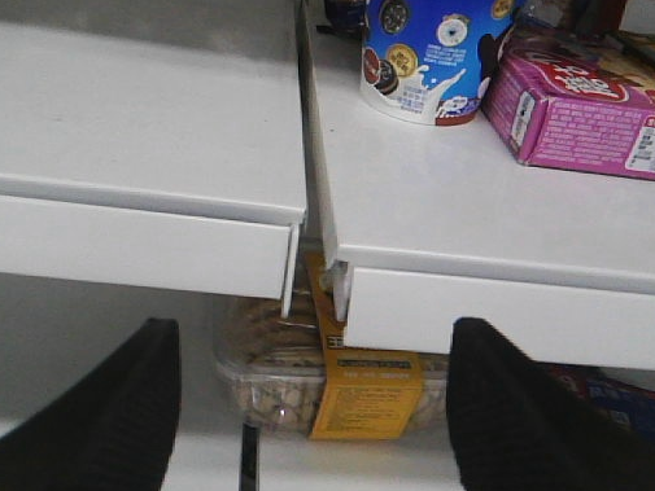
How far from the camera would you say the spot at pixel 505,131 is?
~0.32 m
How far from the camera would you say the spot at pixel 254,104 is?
~0.32 m
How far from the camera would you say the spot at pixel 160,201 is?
~0.23 m
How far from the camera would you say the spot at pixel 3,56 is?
~0.32 m
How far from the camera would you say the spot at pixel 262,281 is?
~0.24 m
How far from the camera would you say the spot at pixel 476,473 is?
~0.11 m
